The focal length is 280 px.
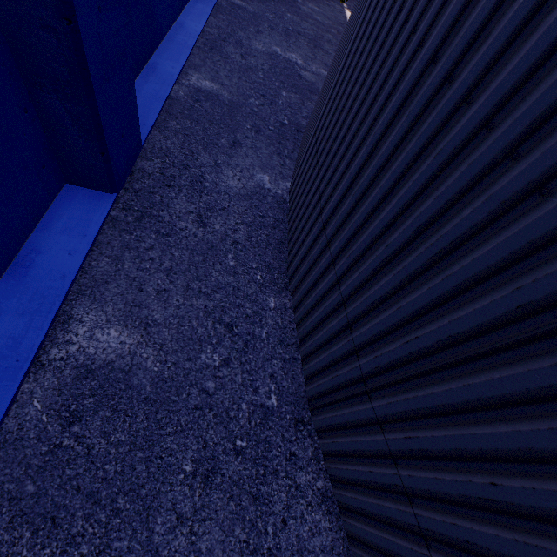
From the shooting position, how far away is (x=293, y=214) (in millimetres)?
3553

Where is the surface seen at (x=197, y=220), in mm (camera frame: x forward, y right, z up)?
(3326, -972, 691)

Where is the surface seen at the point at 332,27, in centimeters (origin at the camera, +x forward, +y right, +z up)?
(872, 170, 786)

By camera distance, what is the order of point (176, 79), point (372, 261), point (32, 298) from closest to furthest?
1. point (372, 261)
2. point (32, 298)
3. point (176, 79)

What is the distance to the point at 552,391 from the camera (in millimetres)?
918

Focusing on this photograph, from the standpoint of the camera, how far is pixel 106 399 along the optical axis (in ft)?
7.14

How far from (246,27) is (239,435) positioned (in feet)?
28.2

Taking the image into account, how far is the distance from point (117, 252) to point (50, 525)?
2116 millimetres

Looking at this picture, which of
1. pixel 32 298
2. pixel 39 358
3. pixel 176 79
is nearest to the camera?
pixel 39 358

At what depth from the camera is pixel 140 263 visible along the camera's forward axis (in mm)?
2840

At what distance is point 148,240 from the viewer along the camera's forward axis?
300 centimetres

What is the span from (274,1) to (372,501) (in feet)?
38.6

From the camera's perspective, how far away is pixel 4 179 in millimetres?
2186

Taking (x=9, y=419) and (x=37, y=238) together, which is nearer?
(x=9, y=419)

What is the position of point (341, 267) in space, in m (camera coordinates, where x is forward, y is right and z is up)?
(2.16, 0.49, 0.08)

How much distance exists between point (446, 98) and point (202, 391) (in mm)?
2576

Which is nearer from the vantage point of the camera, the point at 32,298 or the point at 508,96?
the point at 508,96

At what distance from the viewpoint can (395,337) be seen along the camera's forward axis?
157cm

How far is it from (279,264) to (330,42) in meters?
8.14

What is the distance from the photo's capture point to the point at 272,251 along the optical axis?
3428mm

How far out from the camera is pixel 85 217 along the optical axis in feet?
9.43

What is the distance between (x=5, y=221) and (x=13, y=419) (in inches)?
60.4

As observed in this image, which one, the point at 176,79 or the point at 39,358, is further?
the point at 176,79
